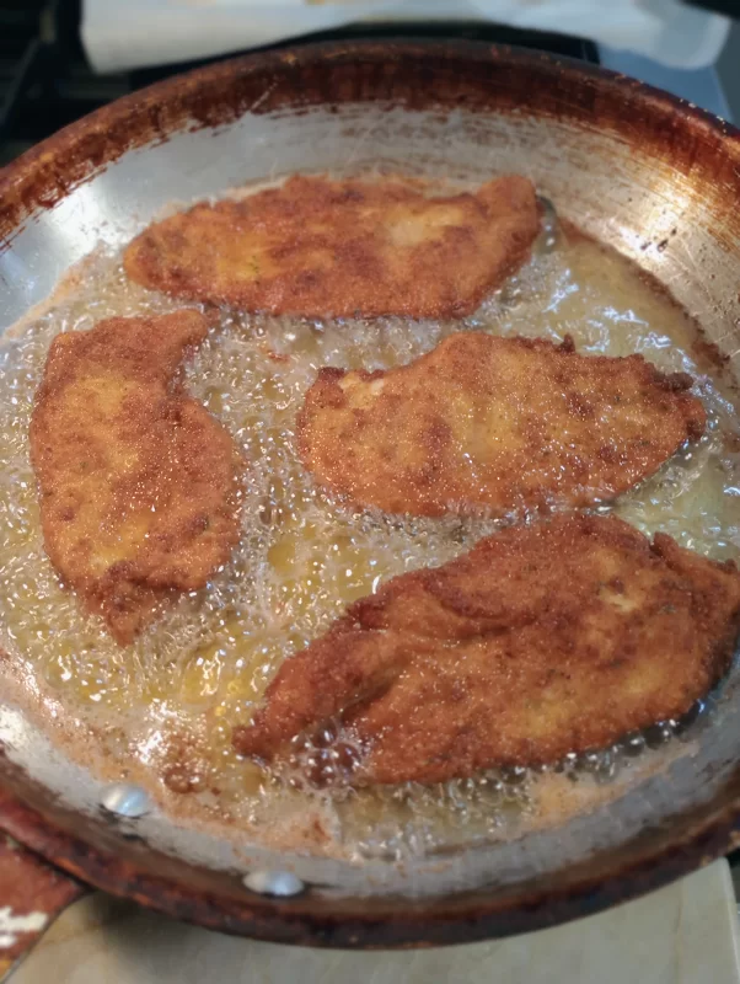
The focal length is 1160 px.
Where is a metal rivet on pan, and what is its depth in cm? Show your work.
Location: (273, 883)
Opposite edges: (242, 880), (305, 886)
Size in pixels = √((305 − 242)² + (886 − 880)²) = 63 px
True size ≈ 1.7 cm
Distance from the camera = focal length × true size ÷ size in pixels = 1160 × 1.7 ÷ 63 = 31.3 cm
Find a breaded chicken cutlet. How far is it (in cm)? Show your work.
Location: (343, 250)
Opposite edges: (125, 261), (535, 235)
Size in pixels = √((535 − 125)² + (261 − 235)²) = 411 px
True size ≈ 15.3 cm
Distance from the camera = focal length × true size ÷ size in pixels = 1160 × 15.3 ÷ 411 = 43.2 cm
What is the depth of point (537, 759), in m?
0.337
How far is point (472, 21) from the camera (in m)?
0.508
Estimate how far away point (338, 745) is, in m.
0.340
